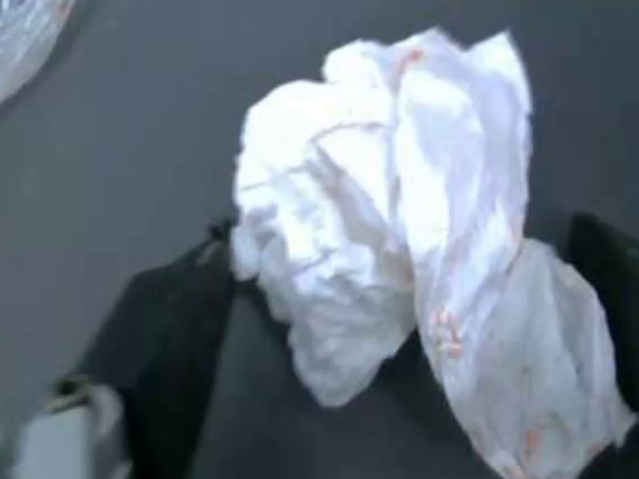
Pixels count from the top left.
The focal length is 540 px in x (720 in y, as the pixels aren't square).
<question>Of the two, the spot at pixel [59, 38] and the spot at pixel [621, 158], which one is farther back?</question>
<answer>The spot at pixel [59, 38] is further.</answer>
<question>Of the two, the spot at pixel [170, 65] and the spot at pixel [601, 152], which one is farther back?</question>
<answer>The spot at pixel [170, 65] is further.</answer>
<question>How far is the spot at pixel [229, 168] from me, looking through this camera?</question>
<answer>Approximately 122 millimetres.</answer>
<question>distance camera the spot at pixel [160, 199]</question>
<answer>Approximately 120 millimetres.</answer>
